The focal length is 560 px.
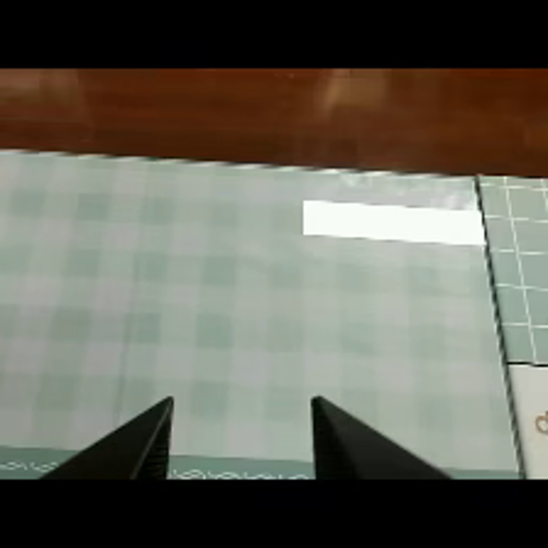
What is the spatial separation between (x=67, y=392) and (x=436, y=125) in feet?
1.92

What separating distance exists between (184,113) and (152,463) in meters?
0.67

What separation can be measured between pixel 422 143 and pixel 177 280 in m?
0.38

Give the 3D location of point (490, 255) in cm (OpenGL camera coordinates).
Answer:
(30.3, 5.9, -67.5)

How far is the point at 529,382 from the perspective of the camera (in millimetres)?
607

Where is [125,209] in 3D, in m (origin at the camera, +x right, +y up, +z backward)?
(-0.137, 0.117, -0.688)

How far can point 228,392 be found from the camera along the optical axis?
23.28 inches

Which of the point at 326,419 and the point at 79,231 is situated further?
the point at 79,231

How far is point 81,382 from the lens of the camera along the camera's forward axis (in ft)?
1.94

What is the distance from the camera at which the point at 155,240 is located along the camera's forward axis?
0.67 metres

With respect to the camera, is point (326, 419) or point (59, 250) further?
point (59, 250)

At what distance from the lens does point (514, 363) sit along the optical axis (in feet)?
2.02

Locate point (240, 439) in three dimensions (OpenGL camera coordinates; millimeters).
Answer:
(3, -138, -572)

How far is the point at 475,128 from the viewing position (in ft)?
2.49

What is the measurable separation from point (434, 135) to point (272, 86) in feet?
0.76

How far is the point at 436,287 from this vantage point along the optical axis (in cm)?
65.4

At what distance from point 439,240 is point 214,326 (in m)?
0.29

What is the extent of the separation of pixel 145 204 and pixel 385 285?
0.30 m

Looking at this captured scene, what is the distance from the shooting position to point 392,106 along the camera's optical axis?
77.3 cm

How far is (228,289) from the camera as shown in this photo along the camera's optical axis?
64.3 centimetres

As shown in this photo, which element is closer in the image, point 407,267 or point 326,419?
point 326,419
